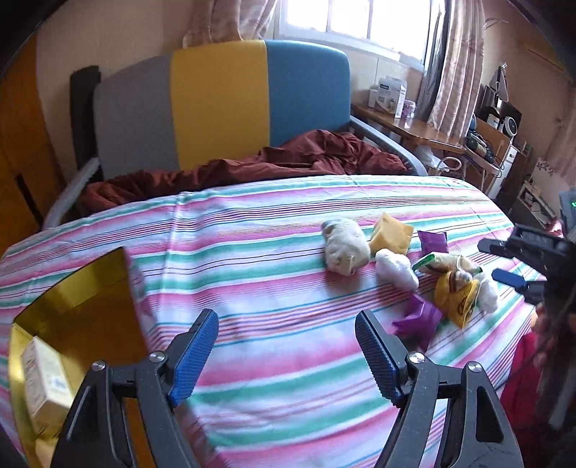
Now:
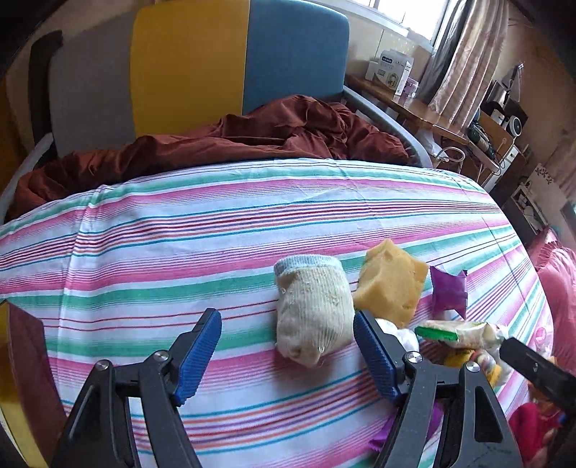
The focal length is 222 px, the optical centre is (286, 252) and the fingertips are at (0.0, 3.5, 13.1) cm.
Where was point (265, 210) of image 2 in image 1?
[307, 204]
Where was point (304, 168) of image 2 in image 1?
[328, 180]
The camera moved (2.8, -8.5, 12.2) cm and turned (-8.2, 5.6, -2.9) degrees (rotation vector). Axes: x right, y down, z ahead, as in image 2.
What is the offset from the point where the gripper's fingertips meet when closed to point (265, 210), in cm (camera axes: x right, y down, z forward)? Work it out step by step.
Same point in image 1: (307, 204)
Lens distortion: small
Without the rotation = (307, 204) rotated by (8.2, -5.6, 2.9) degrees = (289, 170)
Parallax in y = 170 − 210 = -40 px
Pixels from centre = 170 − 252 = -82 px
Depth = (focal length × move down − pixels from centre × move ahead) ÷ parallax = (222 × (-8.5) − (-82) × 12.2) ÷ (-40) = (-1887 − (-1000.4)) ÷ (-40) = -886.6 ÷ (-40) = 22.2 cm
Right of the camera = (x − centre x) × depth ÷ focal length = (265 − 286) × 22.2 ÷ 222 = -2.1 cm
Down from the camera = (y − centre y) × depth ÷ focal length = (210 − 252) × 22.2 ÷ 222 = -4.2 cm
From the fingertips = (right, down, depth) − fingertips = (-2.1, -4.2, 22.2) − (0.0, 3.5, 13.1) = (-2.1, -7.7, 9.1) cm
Between the fingers? no
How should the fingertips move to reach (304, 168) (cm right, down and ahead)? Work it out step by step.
Same point in image 1: (328, 180)
Lens distortion: small
Without the rotation = (328, 180) rotated by (8.2, -5.6, 2.9) degrees = (312, 146)
Parallax in y = 146 − 168 = -22 px
Pixels from centre = 146 − 252 = -106 px
Depth = (focal length × move down − pixels from centre × move ahead) ÷ parallax = (222 × (-8.5) − (-106) × 12.2) ÷ (-22) = (-1887 − (-1293.2)) ÷ (-22) = -593.8 ÷ (-22) = 27.0 cm
Right of the camera ≈ 2.4 cm
Down from the camera ≈ -10.8 cm
From the fingertips = (right, down, depth) − fingertips = (2.4, -10.8, 27.0) − (0.0, 3.5, 13.1) = (2.4, -14.3, 13.9) cm
Between the fingers? no
